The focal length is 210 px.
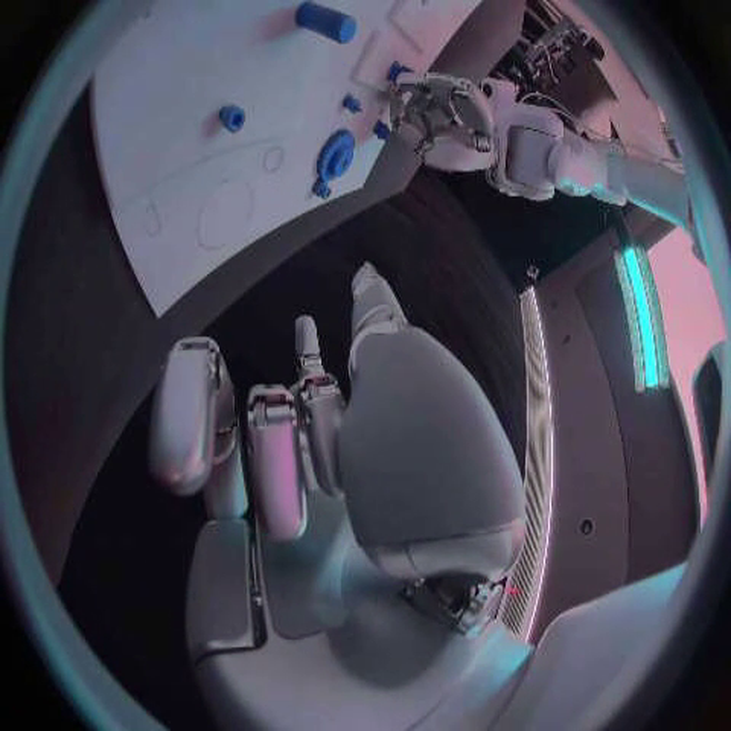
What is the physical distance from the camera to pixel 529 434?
4.185ft

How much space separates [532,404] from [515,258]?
71.46 inches

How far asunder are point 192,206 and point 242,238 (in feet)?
0.280

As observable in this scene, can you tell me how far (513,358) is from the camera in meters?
1.506

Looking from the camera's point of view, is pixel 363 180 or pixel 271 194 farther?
pixel 363 180

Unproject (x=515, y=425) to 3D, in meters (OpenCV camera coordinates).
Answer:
(1.123, 0.348, 1.205)

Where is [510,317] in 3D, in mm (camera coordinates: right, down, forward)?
(1585, -400, 1789)

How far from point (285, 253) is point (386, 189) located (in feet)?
1.216

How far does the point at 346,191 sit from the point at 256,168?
0.231 m

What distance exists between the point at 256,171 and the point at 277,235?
12.3 centimetres

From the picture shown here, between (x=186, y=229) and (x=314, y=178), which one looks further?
(x=314, y=178)

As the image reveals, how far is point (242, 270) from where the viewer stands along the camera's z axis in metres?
0.252

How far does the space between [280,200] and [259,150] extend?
0.255 feet

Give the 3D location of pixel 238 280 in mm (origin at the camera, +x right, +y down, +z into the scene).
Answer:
(-175, -98, 260)

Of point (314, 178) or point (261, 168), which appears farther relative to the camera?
point (314, 178)

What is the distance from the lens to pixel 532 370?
5.236 ft

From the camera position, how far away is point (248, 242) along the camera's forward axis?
0.209 meters

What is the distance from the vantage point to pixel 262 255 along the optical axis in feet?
0.879

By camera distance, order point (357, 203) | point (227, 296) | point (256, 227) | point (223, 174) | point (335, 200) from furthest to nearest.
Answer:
point (357, 203), point (335, 200), point (227, 296), point (256, 227), point (223, 174)

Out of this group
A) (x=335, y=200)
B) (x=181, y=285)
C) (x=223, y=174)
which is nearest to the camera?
(x=223, y=174)

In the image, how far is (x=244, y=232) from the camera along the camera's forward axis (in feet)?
0.621

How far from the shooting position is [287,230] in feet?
0.901

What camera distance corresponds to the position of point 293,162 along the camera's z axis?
0.569 ft
